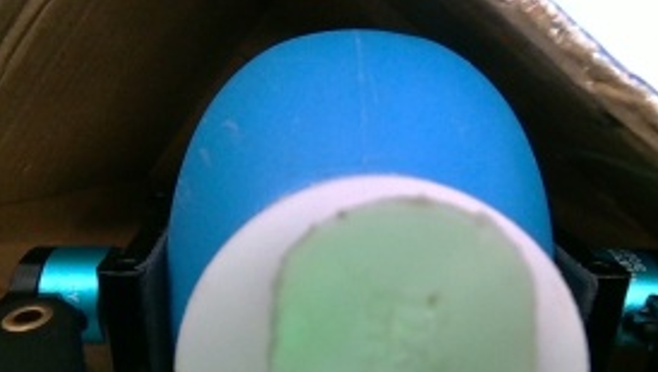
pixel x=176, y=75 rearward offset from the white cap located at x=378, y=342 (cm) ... 12.8
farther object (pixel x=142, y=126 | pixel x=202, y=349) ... pixel x=142, y=126
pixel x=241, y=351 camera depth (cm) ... 6.1
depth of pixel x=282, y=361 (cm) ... 5.9
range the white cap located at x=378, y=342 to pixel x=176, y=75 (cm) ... 15.3
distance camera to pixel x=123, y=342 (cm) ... 7.9
